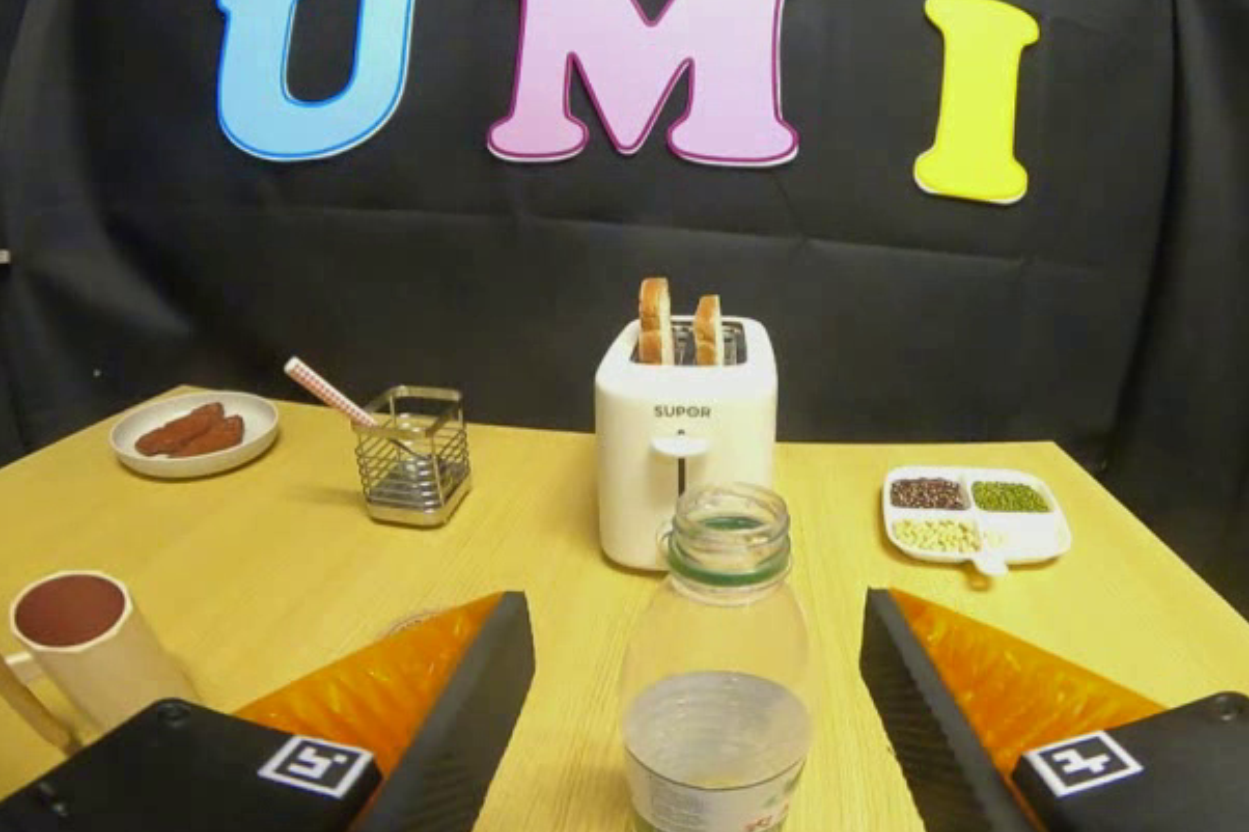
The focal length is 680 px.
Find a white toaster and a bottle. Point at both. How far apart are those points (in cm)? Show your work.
White toaster: at (683, 416), depth ≈ 42.2 cm
Bottle: at (712, 685), depth ≈ 14.7 cm
Offset across the image ≈ 4.1 cm
Depth offset = 42.2 - 14.7 = 27.5 cm
Total distance = √(offset across the image² + depth offset²) = √(4.1² + 27.5²) = 27.8 cm
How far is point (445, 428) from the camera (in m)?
0.516
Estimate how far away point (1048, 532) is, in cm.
46.4
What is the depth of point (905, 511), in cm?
51.2
